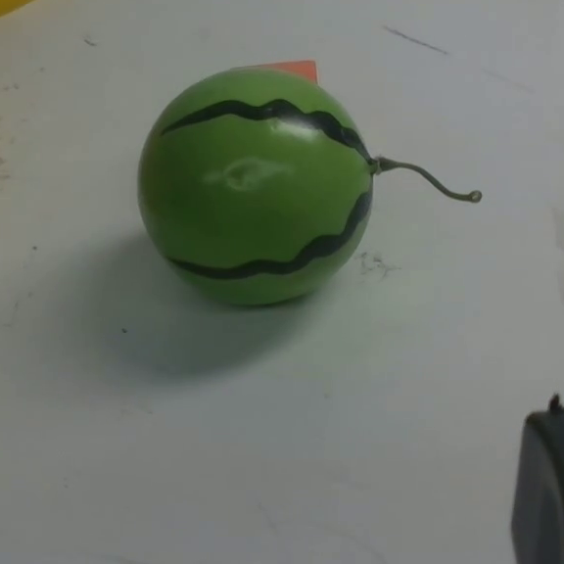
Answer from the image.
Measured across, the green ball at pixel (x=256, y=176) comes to 7.2 cm.
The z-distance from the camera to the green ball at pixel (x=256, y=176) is 25.3 cm.
